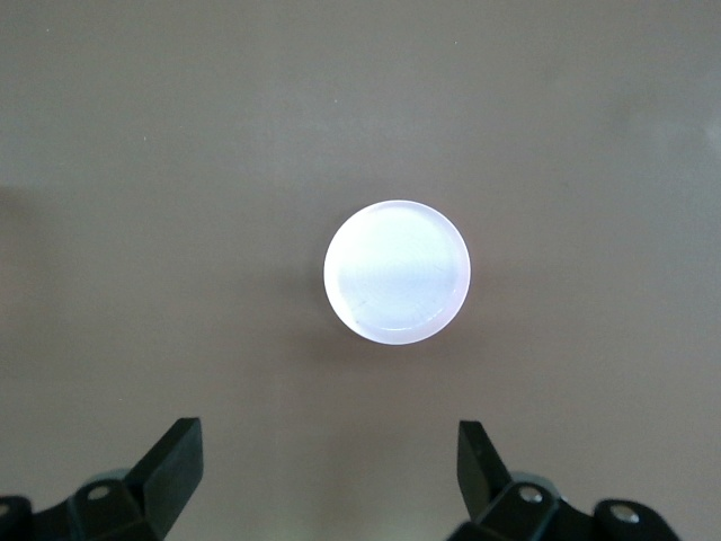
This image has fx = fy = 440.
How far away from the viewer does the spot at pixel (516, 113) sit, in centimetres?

53.7

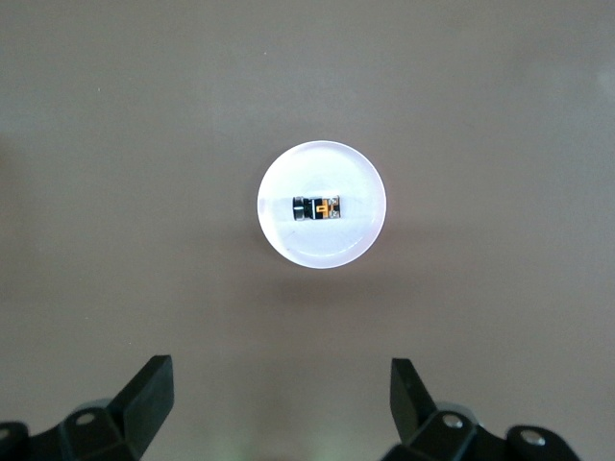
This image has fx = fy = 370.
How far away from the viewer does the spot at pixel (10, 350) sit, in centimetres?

60.1

